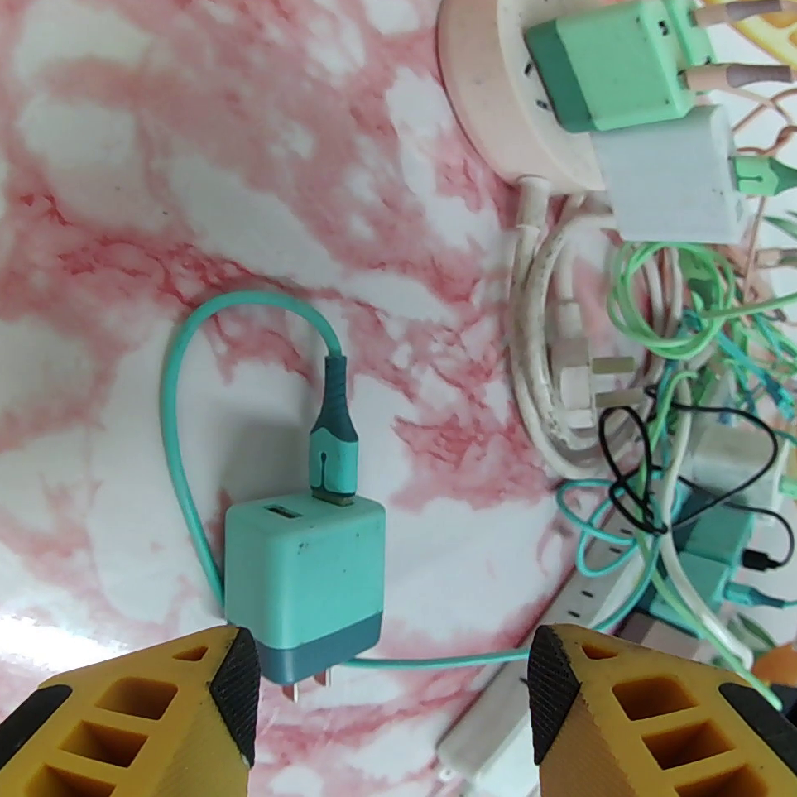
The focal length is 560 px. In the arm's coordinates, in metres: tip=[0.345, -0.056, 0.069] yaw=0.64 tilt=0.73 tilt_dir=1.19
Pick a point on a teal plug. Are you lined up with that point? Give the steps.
Teal plug: pixel (303, 568)
Spot straight below the gripper: (245, 550)
Error right in the picture ≈ 0.011 m
Error up in the picture ≈ -0.004 m
Picture right, in the arm's axes = (cos(yaw), sin(yaw)) = (cos(0.64), sin(0.64)) = (0.802, 0.597)
Picture up, in the arm's axes = (-sin(yaw), cos(yaw)) = (-0.597, 0.802)
Move = error right · picture right + error up · picture up = 0.011 · (0.802, 0.597) + (-0.004) · (-0.597, 0.802) = (0.011, 0.003) m
Goal = tip + move = (0.345, -0.056) + (0.011, 0.003) = (0.356, -0.053) m
Distance to move = √(0.011² + 0.003²) = 0.011 m
Lined up (within 0.02 m)? 0.011 < 0.02, so yes
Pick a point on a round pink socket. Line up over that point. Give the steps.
Round pink socket: pixel (490, 84)
Spot straight below the gripper: (245, 550)
Error right in the picture ≈ 0.082 m
Error up in the picture ≈ 0.132 m
Picture right, in the arm's axes = (cos(yaw), sin(yaw)) = (cos(0.64), sin(0.64)) = (0.802, 0.597)
Picture up, in the arm's axes = (-sin(yaw), cos(yaw)) = (-0.597, 0.802)
Move = error right · picture right + error up · picture up = 0.082 · (0.802, 0.597) + 0.132 · (-0.597, 0.802) = (-0.013, 0.155) m
Goal = tip + move = (0.345, -0.056) + (-0.013, 0.155) = (0.332, 0.099) m
Distance to move = √((-0.013)² + 0.155²) = 0.156 m
Lined up to begin with (within 0.02 m)? 0.156 ≥ 0.02, so no
